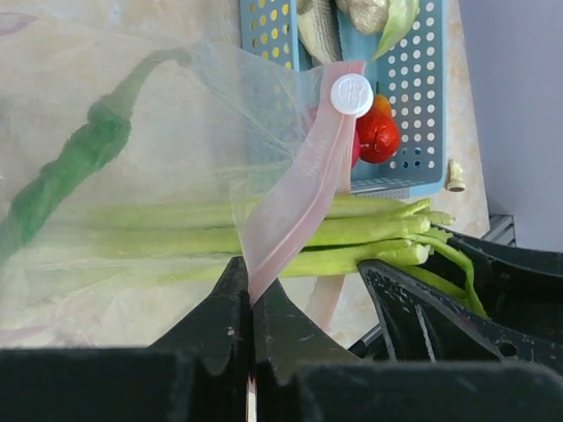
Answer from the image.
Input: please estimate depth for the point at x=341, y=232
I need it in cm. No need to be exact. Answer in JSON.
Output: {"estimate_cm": 25}
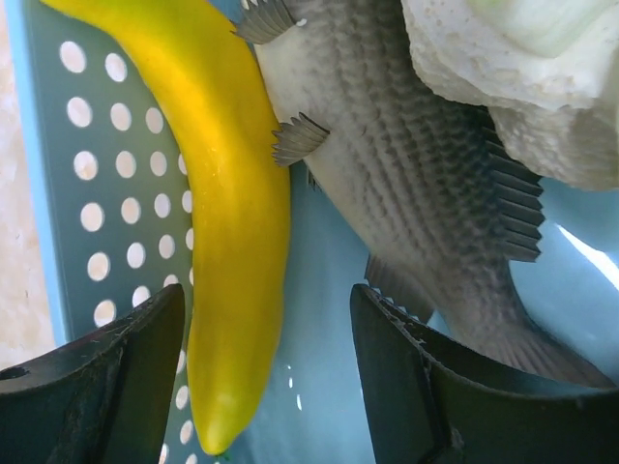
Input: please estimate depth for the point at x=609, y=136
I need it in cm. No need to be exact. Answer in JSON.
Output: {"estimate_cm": 8}
